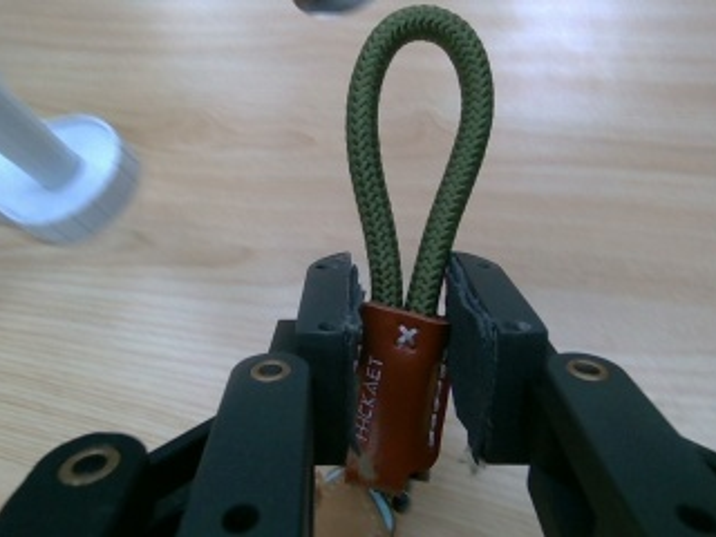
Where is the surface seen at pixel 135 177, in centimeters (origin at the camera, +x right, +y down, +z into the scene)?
(-10.1, -4.1, 22.1)

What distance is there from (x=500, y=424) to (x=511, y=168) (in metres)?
0.139

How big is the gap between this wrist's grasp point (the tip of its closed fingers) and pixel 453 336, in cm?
2.2

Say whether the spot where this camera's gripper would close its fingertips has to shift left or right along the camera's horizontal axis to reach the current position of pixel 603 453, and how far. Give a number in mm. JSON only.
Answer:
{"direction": "right", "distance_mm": 18}

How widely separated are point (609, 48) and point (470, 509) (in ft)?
0.652

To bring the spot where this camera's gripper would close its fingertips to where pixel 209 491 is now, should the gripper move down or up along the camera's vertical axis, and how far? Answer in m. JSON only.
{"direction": "down", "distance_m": 0.017}

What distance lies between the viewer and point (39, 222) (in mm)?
203

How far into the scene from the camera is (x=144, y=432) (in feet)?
0.561

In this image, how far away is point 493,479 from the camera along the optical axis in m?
0.148

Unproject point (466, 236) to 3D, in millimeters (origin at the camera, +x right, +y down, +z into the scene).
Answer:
(41, -12, 185)

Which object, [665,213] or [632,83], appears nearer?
[665,213]

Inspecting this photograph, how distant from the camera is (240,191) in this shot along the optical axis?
8.28 inches

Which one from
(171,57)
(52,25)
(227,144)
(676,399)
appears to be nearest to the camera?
(676,399)

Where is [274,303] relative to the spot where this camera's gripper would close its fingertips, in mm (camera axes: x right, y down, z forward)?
(-41, 7, 73)

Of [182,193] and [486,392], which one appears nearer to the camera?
[486,392]

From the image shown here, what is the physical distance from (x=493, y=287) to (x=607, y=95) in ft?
0.523

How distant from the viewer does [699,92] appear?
0.196m

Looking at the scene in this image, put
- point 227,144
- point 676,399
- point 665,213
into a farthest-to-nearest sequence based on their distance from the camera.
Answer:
point 227,144, point 665,213, point 676,399

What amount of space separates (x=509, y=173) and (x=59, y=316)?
0.190 m

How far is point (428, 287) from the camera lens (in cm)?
9.5

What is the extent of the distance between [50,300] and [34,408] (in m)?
0.044

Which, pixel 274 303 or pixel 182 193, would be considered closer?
pixel 274 303

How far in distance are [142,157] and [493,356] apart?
0.676 feet

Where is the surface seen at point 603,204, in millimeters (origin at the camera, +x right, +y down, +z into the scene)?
(92, -24, 181)

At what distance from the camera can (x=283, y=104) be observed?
22.8 cm

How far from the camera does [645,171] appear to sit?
185 millimetres

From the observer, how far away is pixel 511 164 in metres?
0.195
